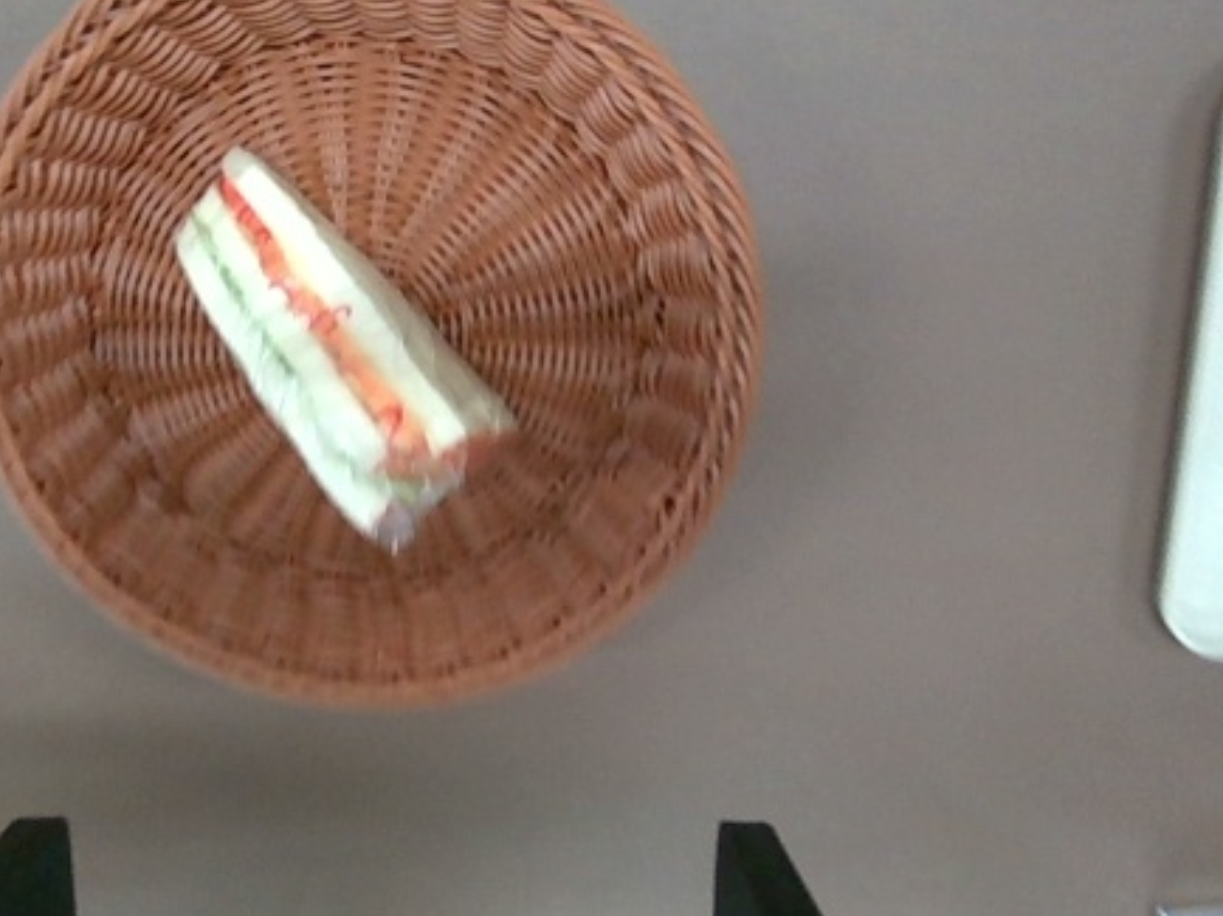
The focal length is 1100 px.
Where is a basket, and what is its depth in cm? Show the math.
Location: (52, 500)
Edge pixels: (46, 40), (664, 570)
Span in pixels = √((664 − 46)² + (570 − 40)²) = 814 px
Physical span ≈ 28.8 cm
Distance = focal length × physical span ÷ span in pixels = 1100 × 28.8 ÷ 814 = 38.9 cm
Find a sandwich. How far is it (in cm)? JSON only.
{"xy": [336, 345], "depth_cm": 35.4}
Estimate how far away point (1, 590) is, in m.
0.49
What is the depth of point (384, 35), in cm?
39.8
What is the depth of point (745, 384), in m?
0.40
